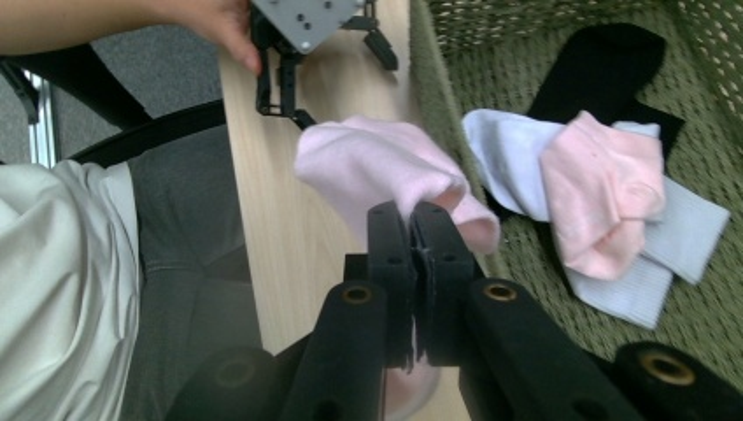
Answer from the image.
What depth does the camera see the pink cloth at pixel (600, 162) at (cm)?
29.1 centimetres
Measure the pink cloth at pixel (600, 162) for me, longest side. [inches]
4.6 inches
